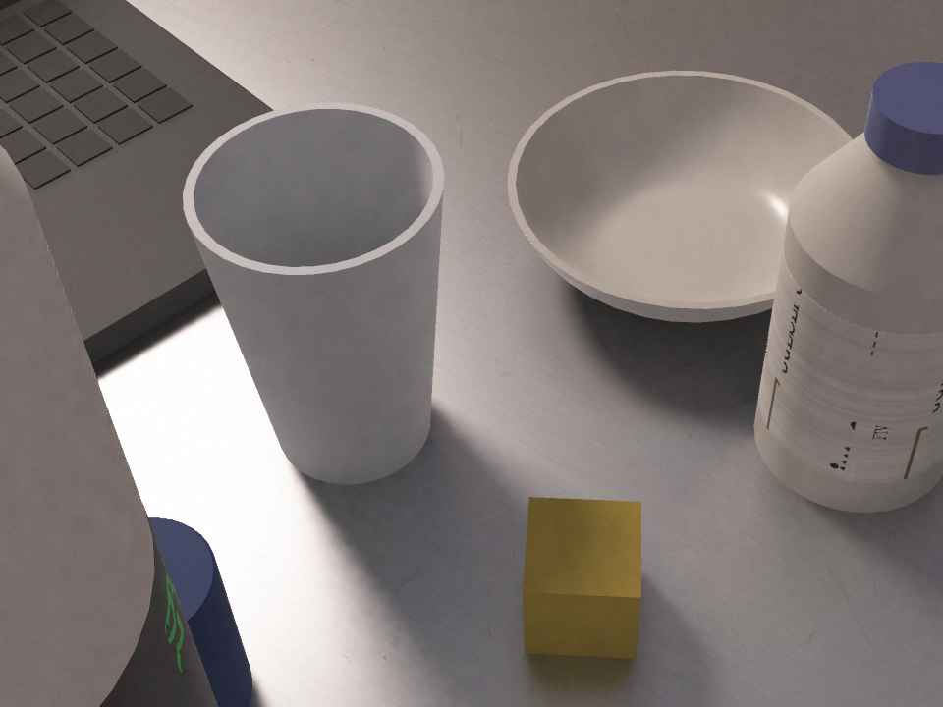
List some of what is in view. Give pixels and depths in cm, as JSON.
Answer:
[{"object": "bowl", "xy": [669, 190], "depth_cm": 53.3}]

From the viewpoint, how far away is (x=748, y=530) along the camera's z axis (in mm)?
431

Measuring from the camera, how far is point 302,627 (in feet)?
1.362

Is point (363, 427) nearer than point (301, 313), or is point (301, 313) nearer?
point (301, 313)

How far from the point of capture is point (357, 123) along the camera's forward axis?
414mm

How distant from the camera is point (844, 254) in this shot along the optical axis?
0.369m

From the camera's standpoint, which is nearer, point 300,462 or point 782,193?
point 300,462

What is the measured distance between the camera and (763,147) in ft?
1.737

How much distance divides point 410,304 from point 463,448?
0.079m

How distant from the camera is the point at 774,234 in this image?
1.687 ft

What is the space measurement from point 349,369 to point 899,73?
169mm

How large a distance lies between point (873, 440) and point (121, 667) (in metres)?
0.250

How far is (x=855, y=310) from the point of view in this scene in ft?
1.229

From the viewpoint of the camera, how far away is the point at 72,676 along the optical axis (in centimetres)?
21.7

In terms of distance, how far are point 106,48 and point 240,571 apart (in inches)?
10.75

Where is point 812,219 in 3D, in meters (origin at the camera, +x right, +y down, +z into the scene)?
(0.092, -0.036, 0.378)

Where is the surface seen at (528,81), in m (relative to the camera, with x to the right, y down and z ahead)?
(0.024, -0.115, 0.590)

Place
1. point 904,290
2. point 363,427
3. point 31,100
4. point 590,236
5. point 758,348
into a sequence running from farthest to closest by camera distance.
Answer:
point 31,100
point 590,236
point 758,348
point 363,427
point 904,290
